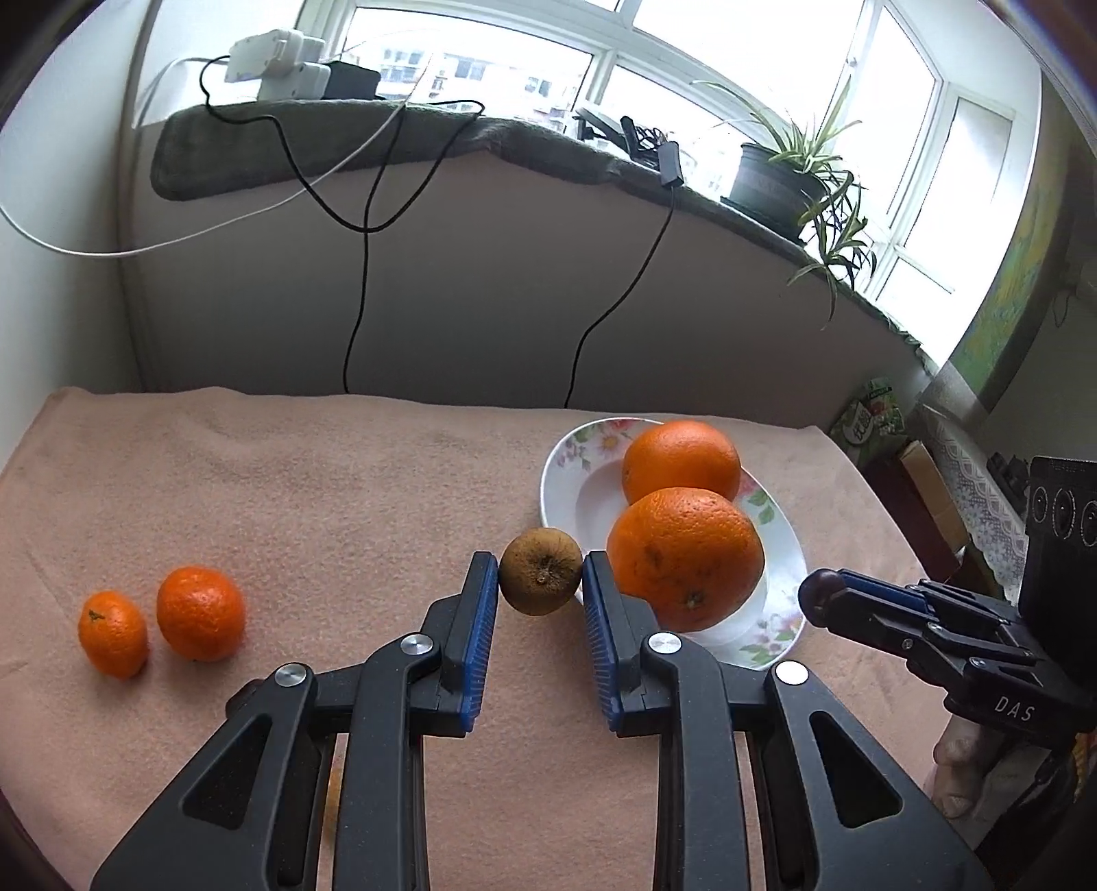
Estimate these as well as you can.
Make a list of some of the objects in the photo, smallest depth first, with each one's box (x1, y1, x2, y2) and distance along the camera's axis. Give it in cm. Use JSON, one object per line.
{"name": "orange fruit", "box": [606, 487, 764, 632], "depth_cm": 15.6}
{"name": "orange fruit", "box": [622, 419, 741, 504], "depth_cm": 21.5}
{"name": "white floral plate", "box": [540, 417, 807, 670], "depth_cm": 23.5}
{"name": "black power adapter", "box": [656, 141, 685, 188], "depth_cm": 32.8}
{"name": "green potted plant", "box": [697, 81, 877, 317], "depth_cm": 40.1}

